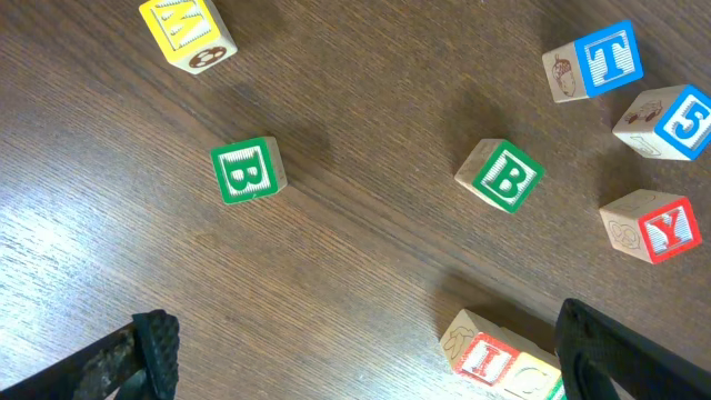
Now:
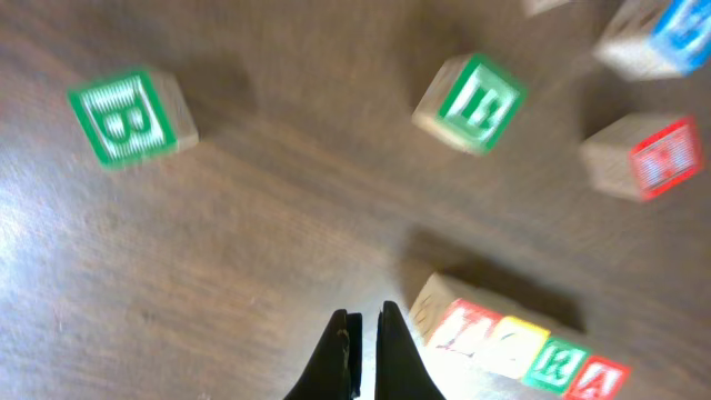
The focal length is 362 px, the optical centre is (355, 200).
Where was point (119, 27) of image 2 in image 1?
[242, 102]
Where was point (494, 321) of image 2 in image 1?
[514, 355]
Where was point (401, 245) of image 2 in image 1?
[437, 281]
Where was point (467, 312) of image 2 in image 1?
[489, 345]
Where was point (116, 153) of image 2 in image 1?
[235, 195]
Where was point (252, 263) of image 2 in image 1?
[315, 285]
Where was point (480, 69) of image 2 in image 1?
[508, 150]
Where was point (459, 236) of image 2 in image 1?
[486, 279]
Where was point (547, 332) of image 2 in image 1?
[558, 372]
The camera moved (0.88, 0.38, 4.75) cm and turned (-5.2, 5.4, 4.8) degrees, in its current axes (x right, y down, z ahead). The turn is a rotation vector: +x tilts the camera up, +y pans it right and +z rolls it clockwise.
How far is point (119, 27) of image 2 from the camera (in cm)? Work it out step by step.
Match in image 1: (242, 102)
Lens distortion: small
With the camera's turn undone = (242, 102) rotated by (5.2, -5.4, -4.8) degrees = (189, 73)
Parallax in x = 189 - 119 = 70 px
Pixels from centre = 189 - 355 = -166 px
Depth = (focal length · move right - pixels from centre · move ahead) / parallax = (362 · 0.88 - (-166) · 4.75) / 70 = (318.56 - (-788.5)) / 70 = 1107.06 / 70 = 15.8 cm
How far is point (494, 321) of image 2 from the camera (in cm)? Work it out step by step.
Match in image 1: (514, 355)
Lens distortion: small
With the camera's turn undone = (514, 355) rotated by (5.2, -5.4, -4.8) degrees = (481, 301)
Parallax in y = 301 - 321 = -20 px
Pixels from centre = 301 - 200 = 101 px
Depth = (focal length · move down - pixels from centre · move ahead) / parallax = (362 · 0.38 - 101 · 4.75) / (-20) = (137.56 - 479.75) / (-20) = -342.19 / (-20) = 17.1 cm
